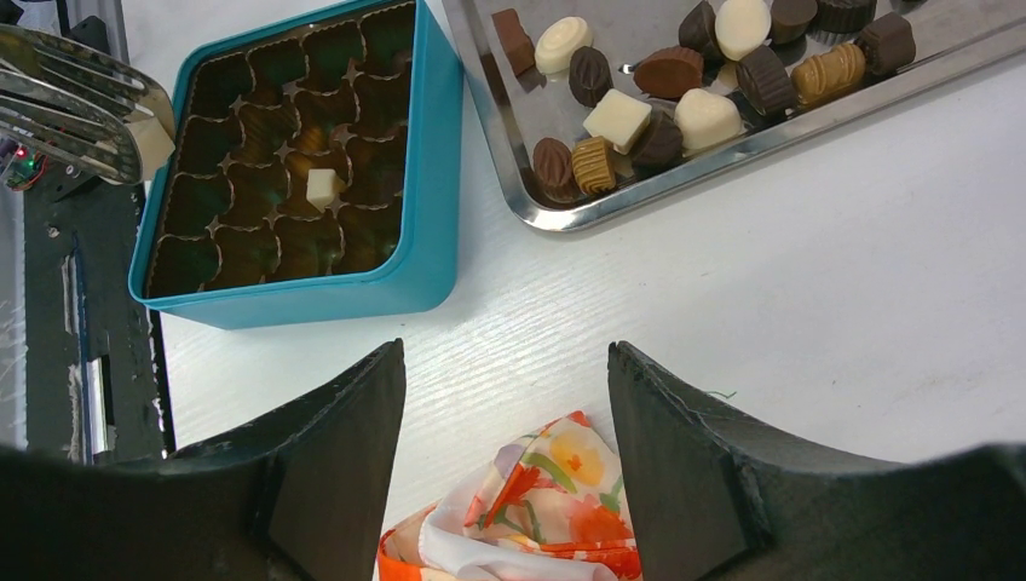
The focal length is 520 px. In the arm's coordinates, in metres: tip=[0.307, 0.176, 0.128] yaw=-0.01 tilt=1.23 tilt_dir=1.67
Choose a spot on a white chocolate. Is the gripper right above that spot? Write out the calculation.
White chocolate: pixel (568, 36)
Spot straight below the gripper: (577, 401)
Offset right in the image: about 0.006 m
Offset up in the image: about 0.212 m
Image right, in the arm's axes = (cos(yaw), sin(yaw)) = (cos(-0.01), sin(-0.01)) = (1.000, -0.010)
Image up, in the arm's axes = (-sin(yaw), cos(yaw)) = (0.010, 1.000)
Move = offset right * image right + offset up * image up = 0.006 * (1.000, -0.010) + 0.212 * (0.010, 1.000) = (0.008, 0.212) m
Target = tip + move = (0.307, 0.176) + (0.008, 0.212) = (0.315, 0.388) m
Length of the move = sqrt(0.008^2 + 0.212^2) = 0.212 m
Lined up (within 0.02 m)? 0.212 >= 0.02, so no
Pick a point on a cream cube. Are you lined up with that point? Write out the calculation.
Cream cube: pixel (617, 120)
Spot straight below the gripper: (577, 401)
Offset right in the image: about 0.031 m
Offset up in the image: about 0.144 m
Image right, in the arm's axes = (cos(yaw), sin(yaw)) = (cos(-0.01), sin(-0.01)) = (1.000, -0.010)
Image up, in the arm's axes = (-sin(yaw), cos(yaw)) = (0.010, 1.000)
Move = offset right * image right + offset up * image up = 0.031 * (1.000, -0.010) + 0.144 * (0.010, 1.000) = (0.032, 0.144) m
Target = tip + move = (0.307, 0.176) + (0.032, 0.144) = (0.339, 0.320) m
Length of the move = sqrt(0.032^2 + 0.144^2) = 0.148 m
Lined up (within 0.02 m)? 0.148 >= 0.02, so no
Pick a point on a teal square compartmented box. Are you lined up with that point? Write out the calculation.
Teal square compartmented box: pixel (326, 91)
Spot straight below the gripper: (577, 401)
Offset right in the image: about -0.154 m
Offset up in the image: about 0.201 m
Image right, in the arm's axes = (cos(yaw), sin(yaw)) = (cos(-0.01), sin(-0.01)) = (1.000, -0.010)
Image up, in the arm's axes = (-sin(yaw), cos(yaw)) = (0.010, 1.000)
Move = offset right * image right + offset up * image up = -0.154 * (1.000, -0.010) + 0.201 * (0.010, 1.000) = (-0.152, 0.203) m
Target = tip + move = (0.307, 0.176) + (-0.152, 0.203) = (0.155, 0.379) m
Length of the move = sqrt((-0.152)^2 + 0.203^2) = 0.254 m
Lined up (within 0.02 m)? 0.254 >= 0.02, so no
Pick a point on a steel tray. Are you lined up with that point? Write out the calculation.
Steel tray: pixel (970, 30)
Spot straight below the gripper: (577, 401)
Offset right in the image: about 0.201 m
Offset up in the image: about 0.170 m
Image right, in the arm's axes = (cos(yaw), sin(yaw)) = (cos(-0.01), sin(-0.01)) = (1.000, -0.010)
Image up, in the arm's axes = (-sin(yaw), cos(yaw)) = (0.010, 1.000)
Move = offset right * image right + offset up * image up = 0.201 * (1.000, -0.010) + 0.170 * (0.010, 1.000) = (0.203, 0.168) m
Target = tip + move = (0.307, 0.176) + (0.203, 0.168) = (0.510, 0.344) m
Length of the move = sqrt(0.203^2 + 0.168^2) = 0.264 m
Lined up (within 0.02 m)? 0.264 >= 0.02, so no
